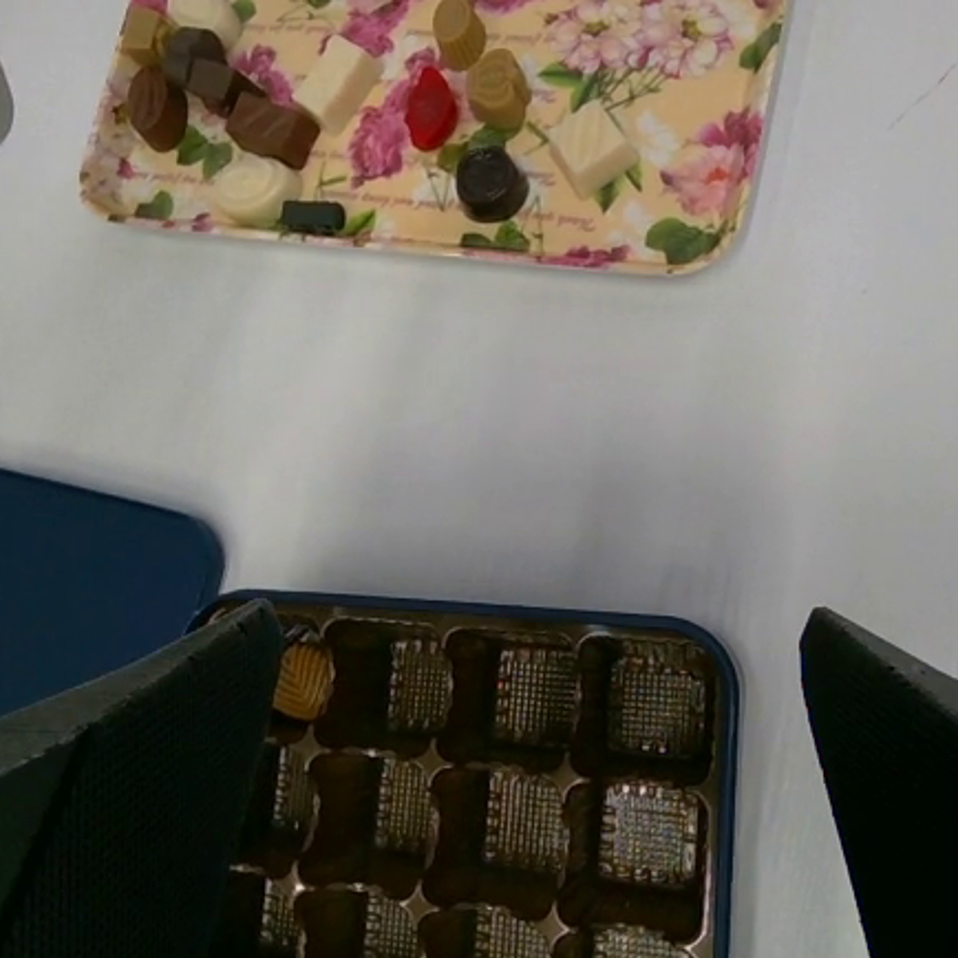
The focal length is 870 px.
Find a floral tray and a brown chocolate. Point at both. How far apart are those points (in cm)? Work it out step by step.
Floral tray: pixel (678, 71), depth ≈ 33.4 cm
Brown chocolate: pixel (272, 131), depth ≈ 35.7 cm
Offset in the image plane ≈ 16.6 cm
Depth offset = 35.7 − 33.4 = 2.3 cm
Distance = √(offset in the image plane² + depth offset²) = √(16.6² + 2.3²) = 16.8 cm
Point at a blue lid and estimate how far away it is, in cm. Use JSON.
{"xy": [3, 586], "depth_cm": 37.7}
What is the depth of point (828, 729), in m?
0.137
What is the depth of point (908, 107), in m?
0.312
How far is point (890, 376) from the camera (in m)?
0.299
